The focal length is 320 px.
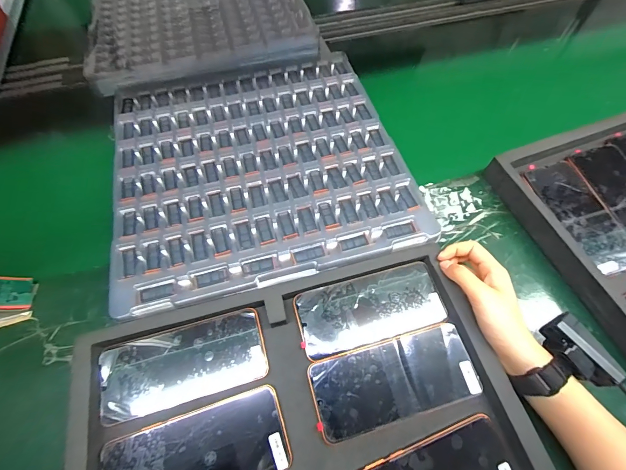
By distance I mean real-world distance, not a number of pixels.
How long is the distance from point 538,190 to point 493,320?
233 millimetres

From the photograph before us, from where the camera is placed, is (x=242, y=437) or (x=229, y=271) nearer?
(x=242, y=437)

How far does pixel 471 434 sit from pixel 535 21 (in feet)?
6.528

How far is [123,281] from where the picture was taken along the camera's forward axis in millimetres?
355

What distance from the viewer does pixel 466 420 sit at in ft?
1.050

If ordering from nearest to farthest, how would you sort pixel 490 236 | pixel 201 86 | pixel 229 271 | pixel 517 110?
pixel 229 271, pixel 490 236, pixel 201 86, pixel 517 110

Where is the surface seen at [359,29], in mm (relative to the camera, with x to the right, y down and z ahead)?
(99, -441, 683)

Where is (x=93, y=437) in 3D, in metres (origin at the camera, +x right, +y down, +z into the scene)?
(-0.212, 0.196, 0.306)

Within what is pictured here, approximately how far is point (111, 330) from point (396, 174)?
39.9 cm

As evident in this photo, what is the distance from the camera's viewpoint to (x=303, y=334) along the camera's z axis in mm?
358

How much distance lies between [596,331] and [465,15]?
721 mm

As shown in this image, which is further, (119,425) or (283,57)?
(283,57)

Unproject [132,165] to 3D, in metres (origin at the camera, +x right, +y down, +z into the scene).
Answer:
(-0.256, -0.099, 0.450)

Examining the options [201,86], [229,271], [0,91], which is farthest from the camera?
[0,91]

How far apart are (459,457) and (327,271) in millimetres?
222

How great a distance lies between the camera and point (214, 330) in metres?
0.358

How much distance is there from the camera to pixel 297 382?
340mm

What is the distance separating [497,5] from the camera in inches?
29.08

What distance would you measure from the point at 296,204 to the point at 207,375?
0.223 metres

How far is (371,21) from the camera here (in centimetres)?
69.8

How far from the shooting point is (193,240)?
1.283 ft

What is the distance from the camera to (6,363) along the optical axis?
1.211ft

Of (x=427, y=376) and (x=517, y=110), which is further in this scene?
(x=517, y=110)
